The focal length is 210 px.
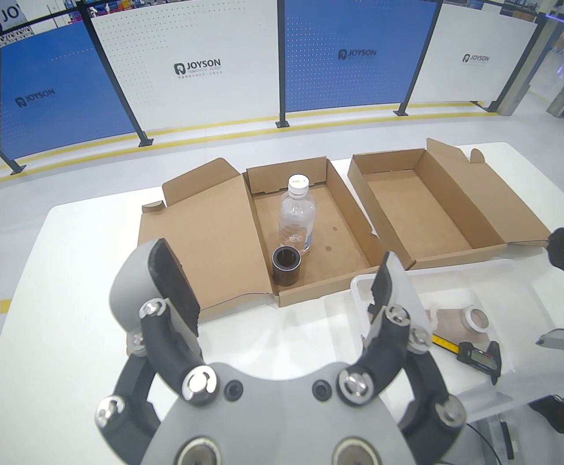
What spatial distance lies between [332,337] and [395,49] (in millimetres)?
2809

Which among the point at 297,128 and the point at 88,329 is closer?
the point at 88,329

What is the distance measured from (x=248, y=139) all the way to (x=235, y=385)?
2.426 meters

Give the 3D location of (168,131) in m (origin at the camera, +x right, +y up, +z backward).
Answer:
(-1.203, 1.214, -2.263)

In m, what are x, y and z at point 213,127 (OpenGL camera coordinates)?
(-0.720, 1.274, -2.294)

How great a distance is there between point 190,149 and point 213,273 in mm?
2155

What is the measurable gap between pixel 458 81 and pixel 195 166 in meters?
3.147

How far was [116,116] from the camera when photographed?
6.455 ft

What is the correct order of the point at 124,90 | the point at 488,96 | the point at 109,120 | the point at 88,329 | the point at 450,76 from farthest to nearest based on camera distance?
the point at 488,96, the point at 450,76, the point at 109,120, the point at 124,90, the point at 88,329

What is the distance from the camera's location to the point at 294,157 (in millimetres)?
1992

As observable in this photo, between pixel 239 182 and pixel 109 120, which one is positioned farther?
pixel 109 120

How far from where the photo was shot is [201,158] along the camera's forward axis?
2.027m

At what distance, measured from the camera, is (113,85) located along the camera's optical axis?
1759 mm

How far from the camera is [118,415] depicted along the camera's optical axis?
0.062 metres

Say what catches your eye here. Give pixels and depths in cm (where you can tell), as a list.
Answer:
- short black tube (286, 266): 35.7 cm
- clear bottle (297, 215)

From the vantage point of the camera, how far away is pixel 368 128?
227.5 cm

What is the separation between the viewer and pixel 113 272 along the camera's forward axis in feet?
1.428

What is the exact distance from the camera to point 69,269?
439 mm
